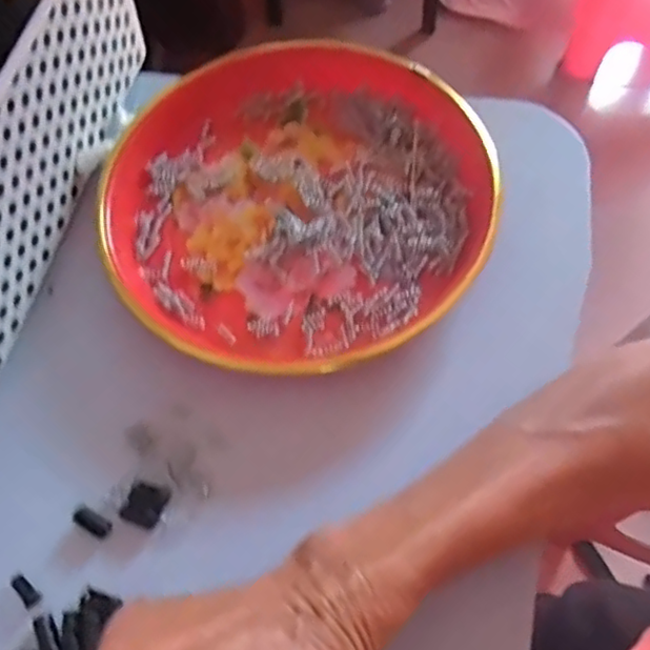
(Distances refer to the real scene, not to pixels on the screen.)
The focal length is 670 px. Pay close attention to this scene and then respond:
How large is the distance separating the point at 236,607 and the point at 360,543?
0.172 ft

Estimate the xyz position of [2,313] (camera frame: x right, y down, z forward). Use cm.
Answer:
(-16.7, -0.6, 35.0)

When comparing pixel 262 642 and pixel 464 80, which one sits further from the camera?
pixel 464 80

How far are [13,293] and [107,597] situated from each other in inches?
6.41

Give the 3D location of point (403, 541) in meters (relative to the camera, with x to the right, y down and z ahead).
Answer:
(0.029, 0.081, 0.252)

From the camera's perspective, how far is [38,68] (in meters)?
0.34

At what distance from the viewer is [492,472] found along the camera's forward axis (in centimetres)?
27.6

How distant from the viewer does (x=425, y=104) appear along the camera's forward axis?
16.04 inches

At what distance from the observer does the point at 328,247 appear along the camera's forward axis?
1.253 ft

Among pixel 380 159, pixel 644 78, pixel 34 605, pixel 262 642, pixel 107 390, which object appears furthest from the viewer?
pixel 644 78

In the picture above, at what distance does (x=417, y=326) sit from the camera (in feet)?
1.15

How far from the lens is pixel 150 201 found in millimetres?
410

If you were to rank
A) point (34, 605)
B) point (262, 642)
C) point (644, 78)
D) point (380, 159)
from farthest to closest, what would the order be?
point (644, 78), point (380, 159), point (34, 605), point (262, 642)

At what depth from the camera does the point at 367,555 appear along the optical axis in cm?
24.8

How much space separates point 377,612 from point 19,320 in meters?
0.25

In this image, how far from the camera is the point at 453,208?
380mm

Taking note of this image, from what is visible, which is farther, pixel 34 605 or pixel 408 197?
pixel 408 197

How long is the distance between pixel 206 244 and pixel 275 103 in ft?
0.36

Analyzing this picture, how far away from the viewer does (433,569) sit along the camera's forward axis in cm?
24.4

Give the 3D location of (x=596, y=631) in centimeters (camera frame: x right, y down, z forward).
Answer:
(17.9, 20.2, 44.4)

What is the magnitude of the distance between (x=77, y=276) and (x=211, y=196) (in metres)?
0.09

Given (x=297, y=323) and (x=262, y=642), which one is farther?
(x=297, y=323)

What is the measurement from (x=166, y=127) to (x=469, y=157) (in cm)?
18.6
